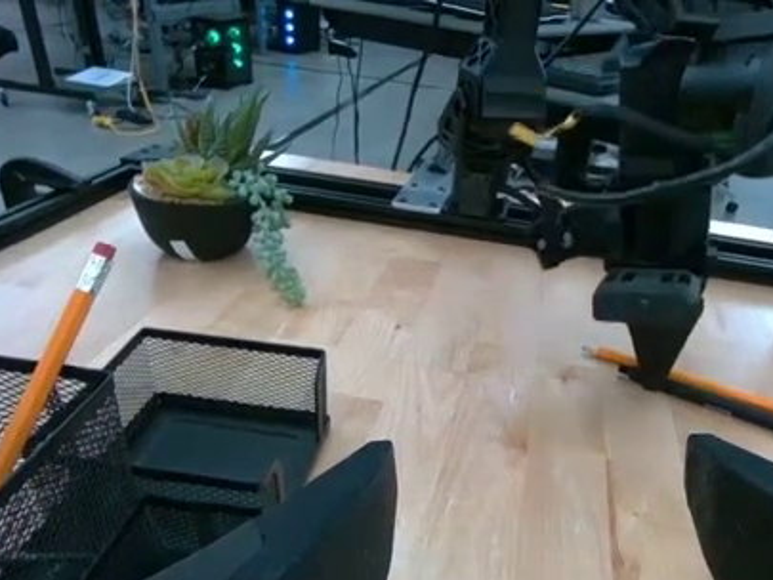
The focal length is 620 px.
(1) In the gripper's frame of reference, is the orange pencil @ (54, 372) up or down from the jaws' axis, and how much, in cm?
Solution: Down 2.4 cm.
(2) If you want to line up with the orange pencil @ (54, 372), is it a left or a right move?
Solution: Left.
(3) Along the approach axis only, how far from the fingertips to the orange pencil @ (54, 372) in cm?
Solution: 9.9 cm.
